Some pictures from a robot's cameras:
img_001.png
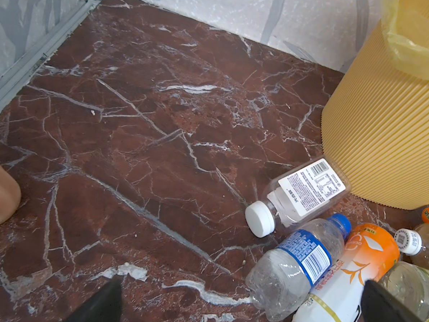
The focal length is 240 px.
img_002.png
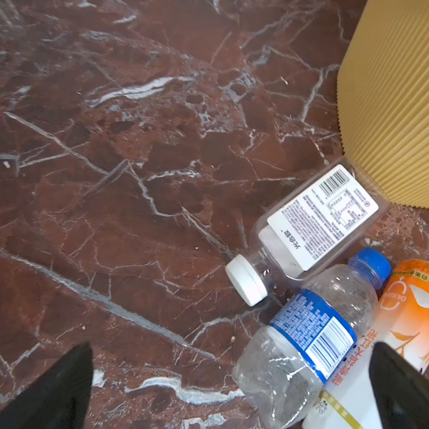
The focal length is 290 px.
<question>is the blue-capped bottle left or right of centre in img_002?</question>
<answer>right</answer>
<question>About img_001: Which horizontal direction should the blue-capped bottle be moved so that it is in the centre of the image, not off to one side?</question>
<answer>left</answer>
